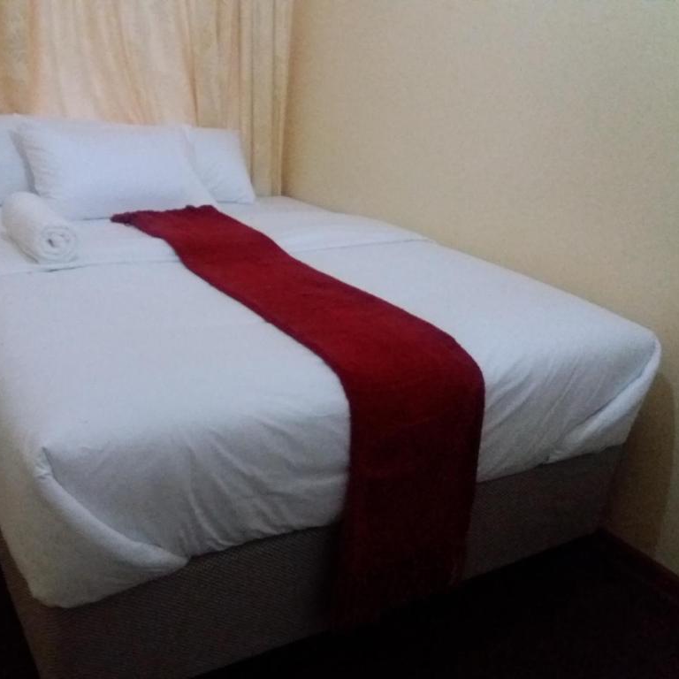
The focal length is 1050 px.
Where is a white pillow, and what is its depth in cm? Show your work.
Pixel: (111, 167)
Edges: (26, 158), (200, 180)
Apparent size = sqrt((200 - 26)**2 + (180 - 158)**2) = 175 px
Actual size ~ 67.8 cm
Depth = focal length * actual size / apparent size = 1050 * 67.8 / 175 = 406.8 cm
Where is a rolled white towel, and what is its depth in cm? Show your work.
Pixel: (39, 229)
Edges: (4, 200), (72, 259)
Apparent size = sqrt((72 - 4)**2 + (259 - 200)**2) = 90 px
Actual size ~ 28.3 cm
Depth = focal length * actual size / apparent size = 1050 * 28.3 / 90 = 330.2 cm
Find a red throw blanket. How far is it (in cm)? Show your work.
Pixel: (381, 399)
Edges: (207, 206), (457, 576)
Apparent size = sqrt((457 - 207)**2 + (576 - 206)**2) = 447 px
Actual size ~ 118.4 cm
Depth = focal length * actual size / apparent size = 1050 * 118.4 / 447 = 278.1 cm
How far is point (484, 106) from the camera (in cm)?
381.6
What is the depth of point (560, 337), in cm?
298.6
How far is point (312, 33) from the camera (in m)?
4.759
